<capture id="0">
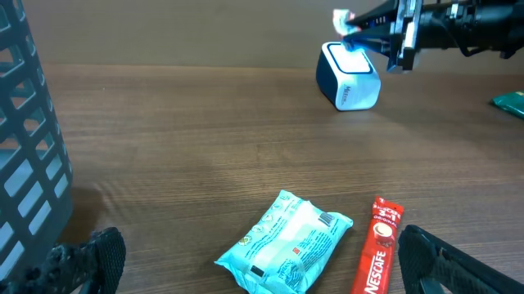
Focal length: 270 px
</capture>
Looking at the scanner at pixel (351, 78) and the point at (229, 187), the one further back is the scanner at pixel (351, 78).
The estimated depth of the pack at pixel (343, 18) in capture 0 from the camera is 17 inches.
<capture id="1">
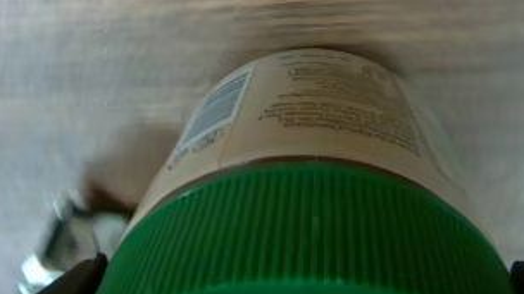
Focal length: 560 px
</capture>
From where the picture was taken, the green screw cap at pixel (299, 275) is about 2 inches away.
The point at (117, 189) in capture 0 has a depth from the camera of 12 inches.
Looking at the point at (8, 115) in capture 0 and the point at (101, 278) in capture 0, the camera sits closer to the point at (101, 278) in capture 0.
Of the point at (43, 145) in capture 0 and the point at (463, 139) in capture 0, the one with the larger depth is the point at (463, 139) in capture 0.
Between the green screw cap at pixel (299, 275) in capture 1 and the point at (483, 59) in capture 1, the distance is 4 inches.
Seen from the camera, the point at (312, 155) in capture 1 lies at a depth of 3 inches.
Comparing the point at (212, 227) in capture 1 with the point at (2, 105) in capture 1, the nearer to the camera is the point at (212, 227) in capture 1.
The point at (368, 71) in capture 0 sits 19 inches from the camera.
